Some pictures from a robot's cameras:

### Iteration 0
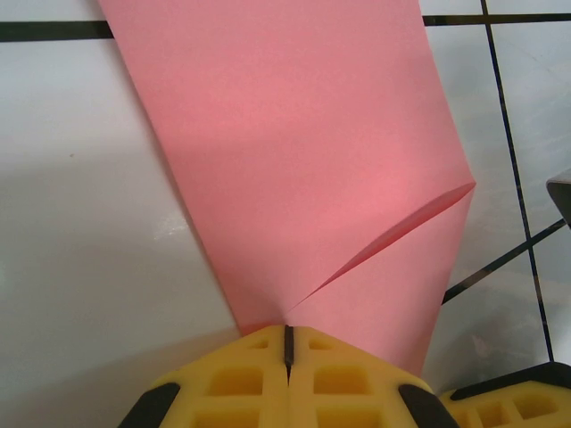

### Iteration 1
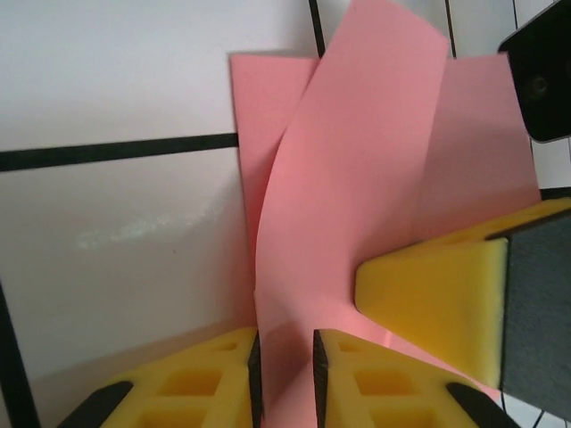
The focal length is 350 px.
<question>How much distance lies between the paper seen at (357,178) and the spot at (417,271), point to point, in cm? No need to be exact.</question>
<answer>roughly 4 cm</answer>
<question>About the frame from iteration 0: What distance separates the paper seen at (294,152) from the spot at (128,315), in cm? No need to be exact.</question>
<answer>~6 cm</answer>
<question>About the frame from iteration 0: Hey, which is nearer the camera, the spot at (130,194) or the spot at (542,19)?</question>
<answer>I'd say the spot at (130,194).</answer>
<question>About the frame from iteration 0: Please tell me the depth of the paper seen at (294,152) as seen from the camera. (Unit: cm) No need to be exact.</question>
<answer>The depth is 10 cm.</answer>
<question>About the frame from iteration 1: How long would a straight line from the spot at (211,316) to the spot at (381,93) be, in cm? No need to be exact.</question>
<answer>9 cm</answer>
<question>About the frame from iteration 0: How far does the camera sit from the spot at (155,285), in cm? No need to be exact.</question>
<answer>About 8 cm.</answer>
